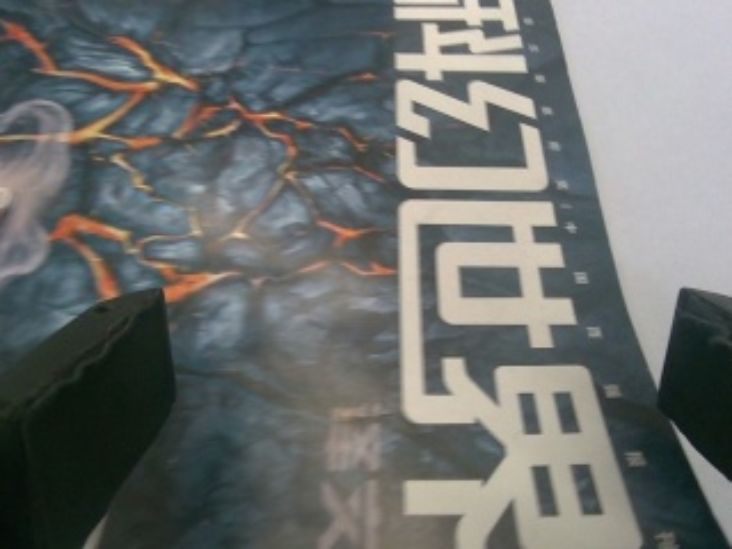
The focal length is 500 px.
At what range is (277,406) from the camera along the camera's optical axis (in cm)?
10.5

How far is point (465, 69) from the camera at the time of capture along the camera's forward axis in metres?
0.15

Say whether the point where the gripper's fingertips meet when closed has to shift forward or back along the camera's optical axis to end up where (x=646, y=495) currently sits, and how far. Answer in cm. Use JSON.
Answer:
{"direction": "back", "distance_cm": 2.2}

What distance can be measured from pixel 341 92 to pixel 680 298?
0.351 ft

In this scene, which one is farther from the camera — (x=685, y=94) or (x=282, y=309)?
(x=685, y=94)

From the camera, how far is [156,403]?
0.267ft

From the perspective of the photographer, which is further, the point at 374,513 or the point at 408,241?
the point at 408,241

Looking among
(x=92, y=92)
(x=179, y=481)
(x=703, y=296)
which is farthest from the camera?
(x=92, y=92)

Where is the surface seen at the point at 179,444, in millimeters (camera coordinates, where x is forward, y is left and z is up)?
(101, 38, -35)

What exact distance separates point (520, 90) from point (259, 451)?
124mm

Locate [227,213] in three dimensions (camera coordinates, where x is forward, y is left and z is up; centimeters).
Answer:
(12.8, 3.6, 1.6)

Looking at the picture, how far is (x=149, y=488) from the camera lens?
0.10 m

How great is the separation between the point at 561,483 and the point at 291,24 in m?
0.15

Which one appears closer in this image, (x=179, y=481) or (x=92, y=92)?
(x=179, y=481)

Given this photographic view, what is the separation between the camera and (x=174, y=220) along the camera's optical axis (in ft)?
0.42

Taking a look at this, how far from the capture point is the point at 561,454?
0.10 meters

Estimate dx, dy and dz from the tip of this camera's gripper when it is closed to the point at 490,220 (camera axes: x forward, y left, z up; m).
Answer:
(0.015, -0.022, 0.020)

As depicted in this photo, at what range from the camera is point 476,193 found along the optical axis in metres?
0.13

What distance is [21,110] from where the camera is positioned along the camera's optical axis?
0.479 feet

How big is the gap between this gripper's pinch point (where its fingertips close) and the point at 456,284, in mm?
13

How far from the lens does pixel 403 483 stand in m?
0.10

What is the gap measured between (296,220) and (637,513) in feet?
0.31

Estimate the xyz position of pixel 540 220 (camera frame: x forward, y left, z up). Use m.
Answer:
(0.127, -0.045, 0.014)

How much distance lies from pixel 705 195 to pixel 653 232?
0.02 meters

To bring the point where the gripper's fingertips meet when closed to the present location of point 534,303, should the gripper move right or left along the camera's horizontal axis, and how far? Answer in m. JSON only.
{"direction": "right", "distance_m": 0.029}

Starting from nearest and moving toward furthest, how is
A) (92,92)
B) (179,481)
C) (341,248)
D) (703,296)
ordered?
(703,296)
(179,481)
(341,248)
(92,92)
